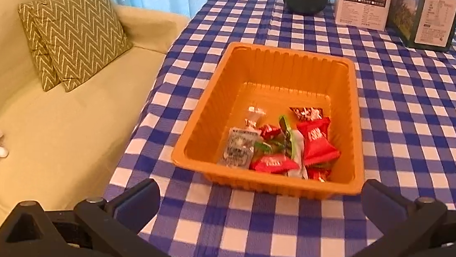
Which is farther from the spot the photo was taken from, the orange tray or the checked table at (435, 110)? The checked table
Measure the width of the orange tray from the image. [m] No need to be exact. 0.22 metres
